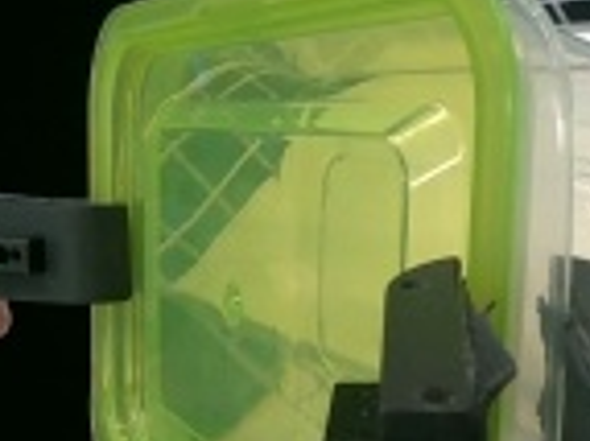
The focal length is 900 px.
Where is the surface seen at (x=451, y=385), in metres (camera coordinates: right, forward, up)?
(0.014, 0.077, -0.014)

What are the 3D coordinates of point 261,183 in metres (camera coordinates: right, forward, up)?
(-0.007, 0.211, 0.008)

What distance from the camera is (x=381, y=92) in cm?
18.1

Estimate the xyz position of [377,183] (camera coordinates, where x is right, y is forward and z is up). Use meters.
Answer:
(0.017, 0.184, 0.007)

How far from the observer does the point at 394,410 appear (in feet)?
0.242

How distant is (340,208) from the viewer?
19.2cm

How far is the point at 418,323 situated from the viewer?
0.298 ft

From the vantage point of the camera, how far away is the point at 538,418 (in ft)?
0.330

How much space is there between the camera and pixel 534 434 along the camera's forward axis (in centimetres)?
10.1

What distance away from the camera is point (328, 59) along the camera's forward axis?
19.2 cm

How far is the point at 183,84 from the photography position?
0.234 m

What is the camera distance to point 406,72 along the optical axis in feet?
0.580
